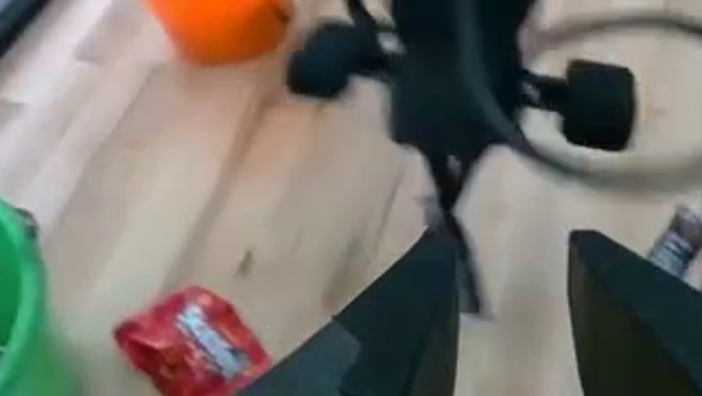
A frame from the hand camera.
| measured depth of the surface at (158, 119) (centimeters) | 58.4 |
| measured depth of the surface at (346, 145) (centimeters) | 55.5 |
| the surface at (324, 14) z-depth (centimeters) | 63.3 |
| the surface at (27, 381) z distance from camera (centimeters) | 37.4 |
| camera depth of the surface at (66, 366) (centimeters) | 44.1 |
